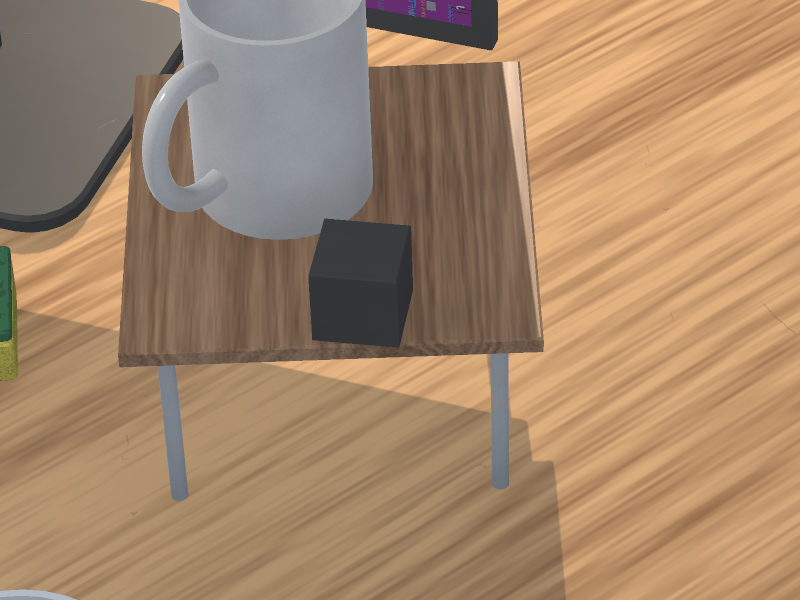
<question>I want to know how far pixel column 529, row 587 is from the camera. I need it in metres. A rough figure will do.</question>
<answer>1.3</answer>
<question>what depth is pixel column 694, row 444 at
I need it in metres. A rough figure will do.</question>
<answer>1.3</answer>
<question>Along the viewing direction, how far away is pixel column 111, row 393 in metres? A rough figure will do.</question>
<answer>1.3</answer>
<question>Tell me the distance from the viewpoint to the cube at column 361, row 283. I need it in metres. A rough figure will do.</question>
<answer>1.2</answer>
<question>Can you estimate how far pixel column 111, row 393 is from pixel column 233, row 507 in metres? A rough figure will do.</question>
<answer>0.1</answer>
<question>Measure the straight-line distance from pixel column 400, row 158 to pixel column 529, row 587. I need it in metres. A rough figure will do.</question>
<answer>0.2</answer>
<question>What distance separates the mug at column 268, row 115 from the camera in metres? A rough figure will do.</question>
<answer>1.2</answer>
